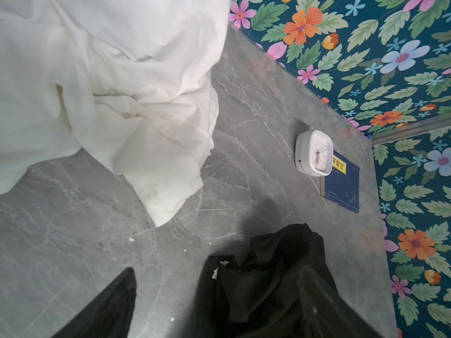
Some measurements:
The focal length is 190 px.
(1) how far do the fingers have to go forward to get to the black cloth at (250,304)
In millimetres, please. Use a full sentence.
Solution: The fingertips would draw level with the black cloth at (250,304) after a forward move of 73 mm.
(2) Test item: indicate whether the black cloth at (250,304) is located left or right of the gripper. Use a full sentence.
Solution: Compared with the jaws, the black cloth at (250,304) is off to the right.
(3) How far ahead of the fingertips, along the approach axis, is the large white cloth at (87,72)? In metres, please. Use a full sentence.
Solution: In the gripper's forward direction, the gap from the tips to the large white cloth at (87,72) measures 0.119 m.
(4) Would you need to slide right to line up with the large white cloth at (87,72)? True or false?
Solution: false
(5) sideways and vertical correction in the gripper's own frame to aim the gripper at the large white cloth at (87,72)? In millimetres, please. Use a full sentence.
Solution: The in-plane displacement from the gripper axis to the large white cloth at (87,72) amounts to 110 mm to the left and 84 mm up.
